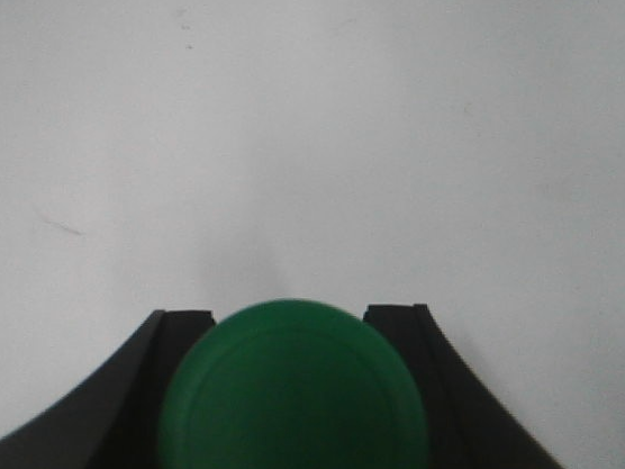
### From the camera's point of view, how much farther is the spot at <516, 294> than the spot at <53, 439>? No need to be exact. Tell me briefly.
I'd say 91mm.

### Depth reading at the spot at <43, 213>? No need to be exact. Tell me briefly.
170mm from the camera.

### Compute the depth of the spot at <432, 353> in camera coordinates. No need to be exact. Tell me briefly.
Close to 97mm.

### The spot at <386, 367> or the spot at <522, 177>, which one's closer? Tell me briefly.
The spot at <386, 367>, by the look of it.

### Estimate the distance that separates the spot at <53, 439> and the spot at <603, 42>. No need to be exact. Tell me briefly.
Approximately 188mm.

